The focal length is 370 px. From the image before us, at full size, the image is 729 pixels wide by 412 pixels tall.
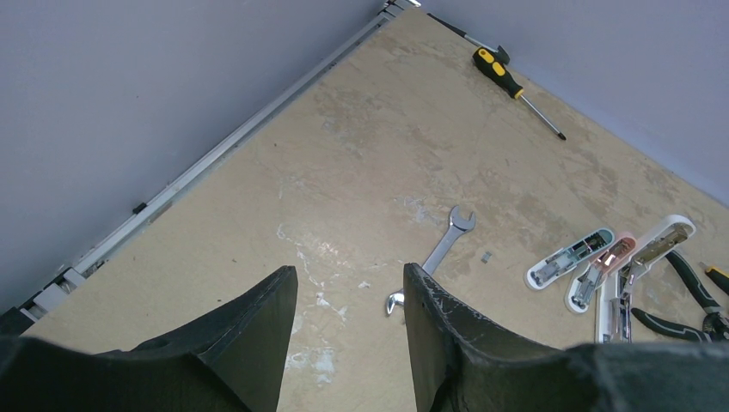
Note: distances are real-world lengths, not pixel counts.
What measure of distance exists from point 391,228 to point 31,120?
33.4 centimetres

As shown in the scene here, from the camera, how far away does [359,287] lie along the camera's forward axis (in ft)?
1.311

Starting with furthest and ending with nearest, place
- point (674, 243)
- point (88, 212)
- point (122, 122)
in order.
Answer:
point (674, 243) > point (88, 212) > point (122, 122)

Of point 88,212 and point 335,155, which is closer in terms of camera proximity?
point 88,212

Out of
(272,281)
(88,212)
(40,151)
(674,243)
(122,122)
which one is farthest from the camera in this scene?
(674,243)

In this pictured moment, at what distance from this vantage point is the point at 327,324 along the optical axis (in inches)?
14.78

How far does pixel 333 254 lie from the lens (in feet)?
1.344

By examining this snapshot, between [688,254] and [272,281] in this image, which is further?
[688,254]

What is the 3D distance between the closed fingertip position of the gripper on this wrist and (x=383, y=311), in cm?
26.0

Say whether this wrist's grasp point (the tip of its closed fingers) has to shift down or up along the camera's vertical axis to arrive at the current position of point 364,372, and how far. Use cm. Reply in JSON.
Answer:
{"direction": "down", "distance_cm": 13.6}

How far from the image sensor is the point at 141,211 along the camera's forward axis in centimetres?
40.0

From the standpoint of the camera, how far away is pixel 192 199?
1.321ft

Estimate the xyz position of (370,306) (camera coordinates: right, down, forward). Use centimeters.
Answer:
(0.0, 10.3, 39.3)

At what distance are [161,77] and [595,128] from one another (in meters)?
0.620

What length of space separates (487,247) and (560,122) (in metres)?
0.281

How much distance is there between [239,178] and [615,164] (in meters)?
0.557

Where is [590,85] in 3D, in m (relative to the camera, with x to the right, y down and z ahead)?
(0.358, -0.202, 0.595)

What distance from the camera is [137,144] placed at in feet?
1.214

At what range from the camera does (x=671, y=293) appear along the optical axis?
48.5 cm

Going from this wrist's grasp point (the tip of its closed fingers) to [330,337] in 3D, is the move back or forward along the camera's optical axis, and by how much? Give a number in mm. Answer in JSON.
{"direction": "forward", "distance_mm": 222}

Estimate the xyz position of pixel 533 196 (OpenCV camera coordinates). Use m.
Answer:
(0.225, -0.017, 0.507)

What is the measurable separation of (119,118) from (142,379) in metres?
0.362

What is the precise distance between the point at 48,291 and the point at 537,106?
67.2 cm

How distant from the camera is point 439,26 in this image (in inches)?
24.83

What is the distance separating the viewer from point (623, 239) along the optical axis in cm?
42.7

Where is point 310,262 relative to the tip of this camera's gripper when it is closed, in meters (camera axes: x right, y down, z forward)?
(-0.056, 0.032, 0.252)
